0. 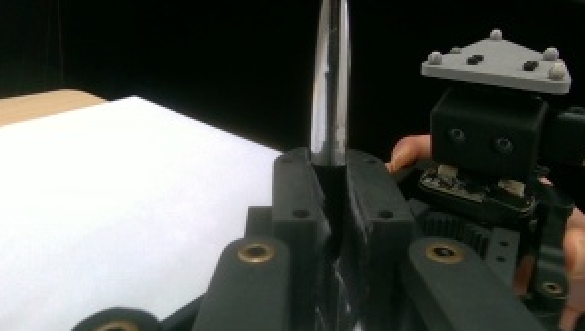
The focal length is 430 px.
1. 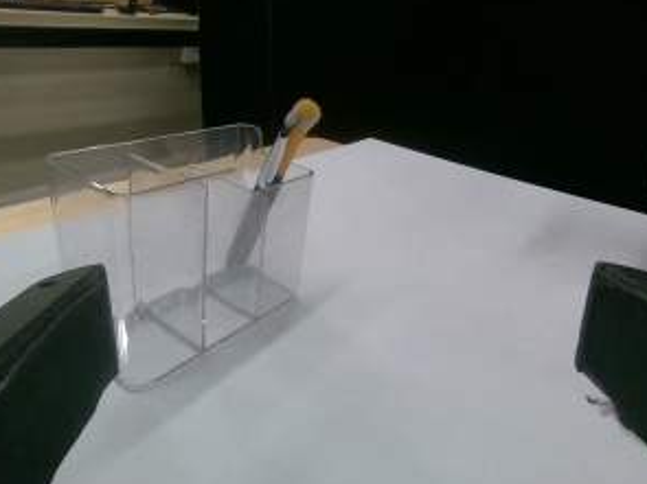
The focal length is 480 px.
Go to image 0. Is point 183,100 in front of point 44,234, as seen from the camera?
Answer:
no
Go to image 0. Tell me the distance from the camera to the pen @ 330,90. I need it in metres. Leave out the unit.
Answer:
0.094
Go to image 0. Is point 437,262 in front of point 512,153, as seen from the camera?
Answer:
yes
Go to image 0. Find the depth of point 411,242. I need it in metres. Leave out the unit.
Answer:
0.076
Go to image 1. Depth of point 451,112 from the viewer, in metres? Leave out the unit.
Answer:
1.281
